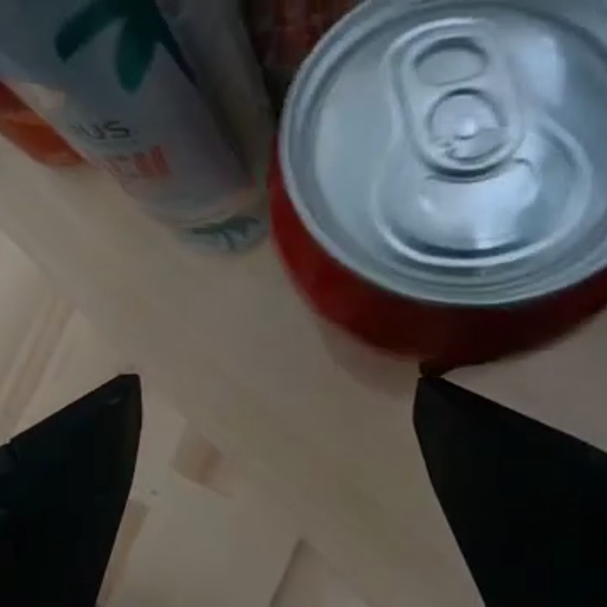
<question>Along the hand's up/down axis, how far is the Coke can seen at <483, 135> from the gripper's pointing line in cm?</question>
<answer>up by 5.2 cm</answer>
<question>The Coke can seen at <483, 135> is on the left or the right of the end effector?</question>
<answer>right</answer>
